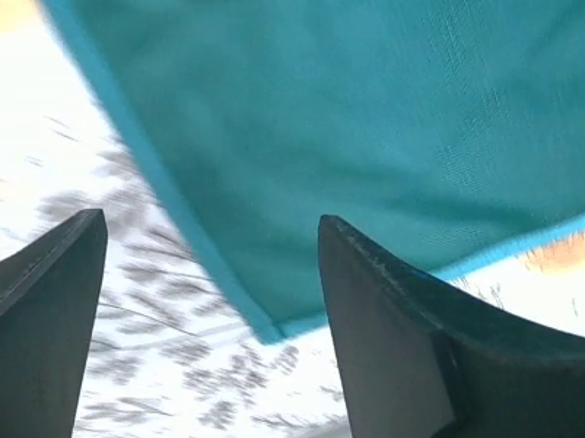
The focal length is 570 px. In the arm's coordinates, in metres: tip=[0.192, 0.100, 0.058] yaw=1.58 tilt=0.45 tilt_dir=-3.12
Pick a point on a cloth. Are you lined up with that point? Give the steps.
Cloth: at (403, 19)
Spot straight below the gripper: (212, 148)
Gap right in the image ≈ 0.059 m
Gap up in the image ≈ 0.044 m
Image right, in the arm's axes = (cos(yaw), sin(yaw)) = (cos(1.58), sin(1.58)) = (-0.009, 1.000)
Image up, in the arm's axes = (-sin(yaw), cos(yaw)) = (-1.000, -0.009)
Move = gap right · image right + gap up · image up = 0.059 · (-0.009, 1.000) + 0.044 · (-1.000, -0.009) = (-0.045, 0.059) m
New position = tip + move = (0.192, 0.100) + (-0.045, 0.059) = (0.147, 0.159) m
Length of the move = √((-0.045)² + 0.059²) = 0.074 m
Lined up (within 0.02 m)? 0.074 ≥ 0.02, so no
